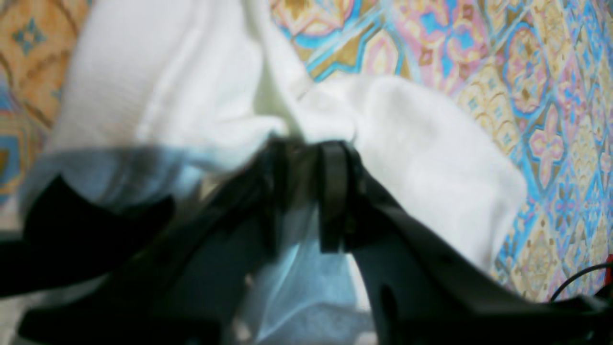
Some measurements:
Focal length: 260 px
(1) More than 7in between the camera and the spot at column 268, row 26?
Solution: no
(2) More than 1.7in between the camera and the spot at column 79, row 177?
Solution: yes
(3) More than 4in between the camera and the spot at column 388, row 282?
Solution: no
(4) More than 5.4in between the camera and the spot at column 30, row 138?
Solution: no
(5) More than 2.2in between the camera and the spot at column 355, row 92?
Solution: yes
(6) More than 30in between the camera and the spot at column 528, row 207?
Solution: no
